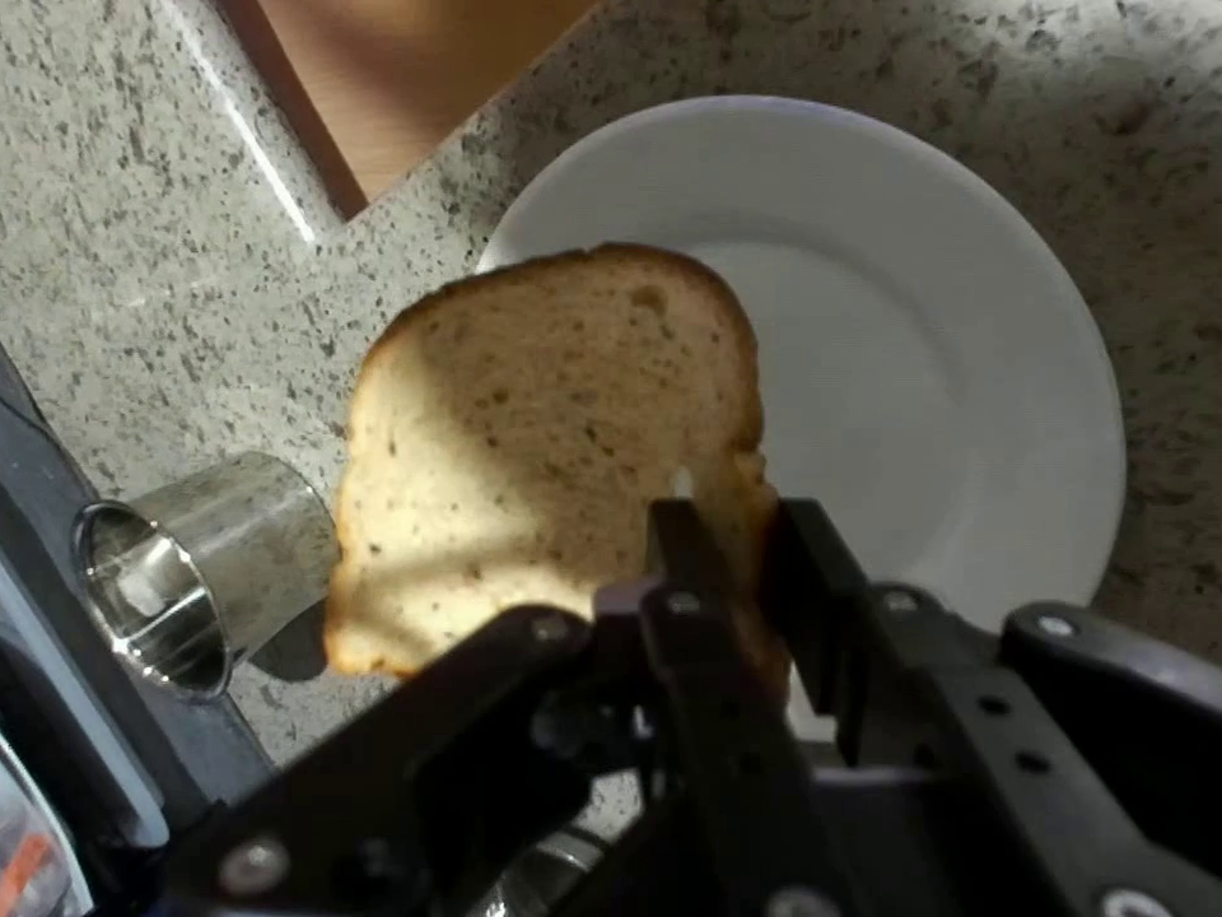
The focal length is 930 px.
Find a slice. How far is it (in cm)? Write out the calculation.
Location: (531, 446)
Edge pixels: (346, 453), (765, 473)
Size in pixels = √((765 - 346)² + (473 - 453)²) = 419 px
True size ≈ 8.1 cm
Distance from the camera = focal length · true size / size in pixels = 930 · 8.1 / 419 = 18.0 cm
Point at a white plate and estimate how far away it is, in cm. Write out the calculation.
Location: (937, 371)
Edge pixels: (606, 124), (1117, 528)
Size in pixels = √((1117 - 606)² + (528 - 124)²) = 651 px
True size ≈ 18.9 cm
Distance from the camera = focal length · true size / size in pixels = 930 · 18.9 / 651 = 27.0 cm
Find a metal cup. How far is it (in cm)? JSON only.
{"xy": [214, 561], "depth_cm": 39.5}
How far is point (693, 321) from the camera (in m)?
0.169
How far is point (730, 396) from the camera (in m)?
0.167
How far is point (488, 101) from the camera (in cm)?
33.0
